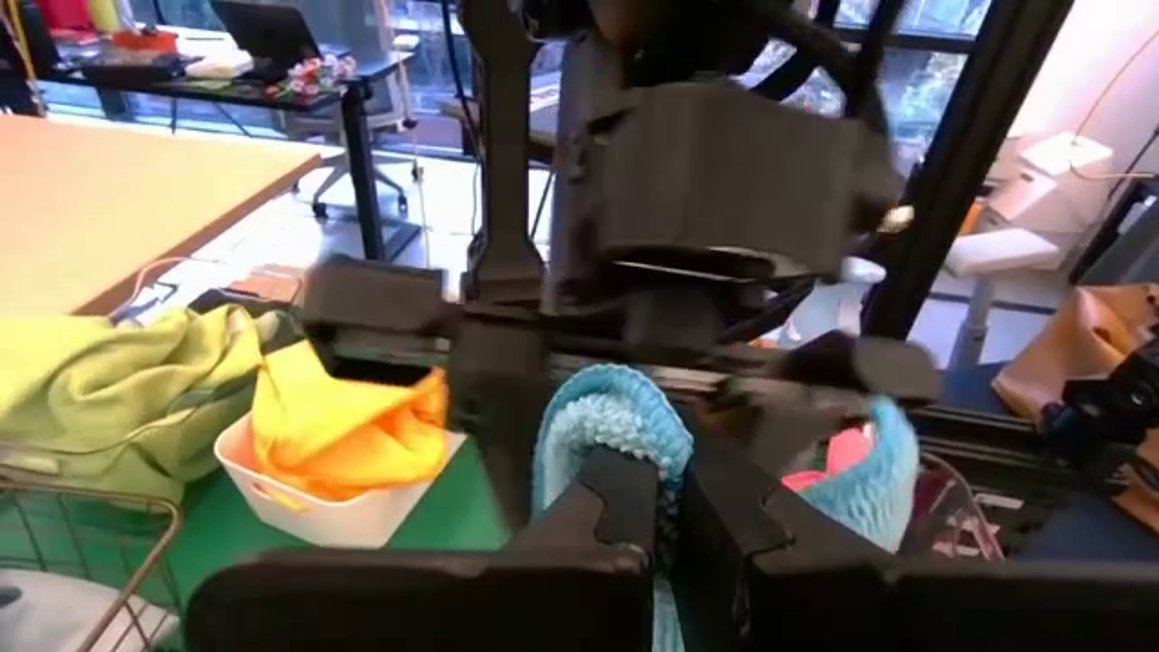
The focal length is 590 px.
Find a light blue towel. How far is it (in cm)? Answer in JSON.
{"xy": [629, 431], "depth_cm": 8.8}
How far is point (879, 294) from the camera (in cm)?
45.2
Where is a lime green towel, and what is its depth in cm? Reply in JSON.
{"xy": [122, 395], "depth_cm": 43.3}
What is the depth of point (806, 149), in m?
0.119
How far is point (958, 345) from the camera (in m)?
1.190
